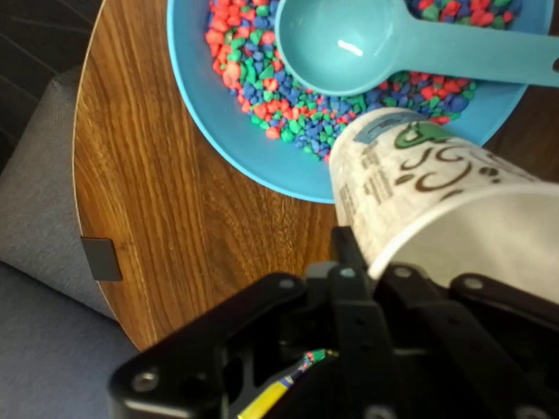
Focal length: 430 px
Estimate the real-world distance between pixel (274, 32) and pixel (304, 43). 18 mm.
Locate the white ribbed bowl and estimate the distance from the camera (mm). White ribbed bowl not found.
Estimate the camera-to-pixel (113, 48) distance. 270 mm.
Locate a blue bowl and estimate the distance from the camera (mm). (246, 159), 248 mm
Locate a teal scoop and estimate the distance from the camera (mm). (342, 46), 222 mm
